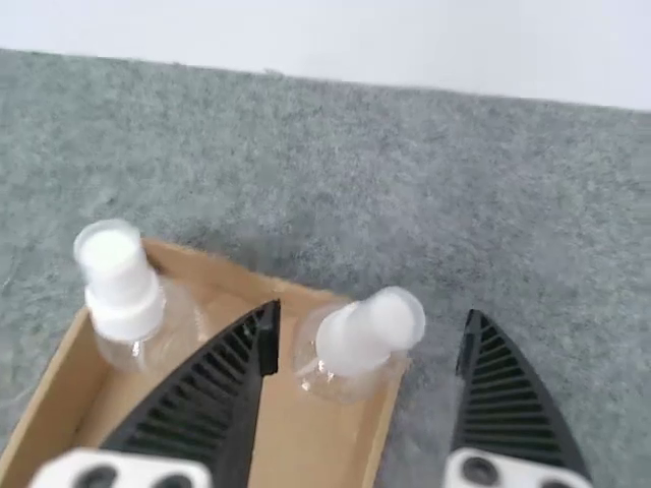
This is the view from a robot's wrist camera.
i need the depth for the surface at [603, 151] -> approximately 41.4 centimetres
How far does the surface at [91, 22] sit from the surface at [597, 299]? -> approximately 48.5 centimetres
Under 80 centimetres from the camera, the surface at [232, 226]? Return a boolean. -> true
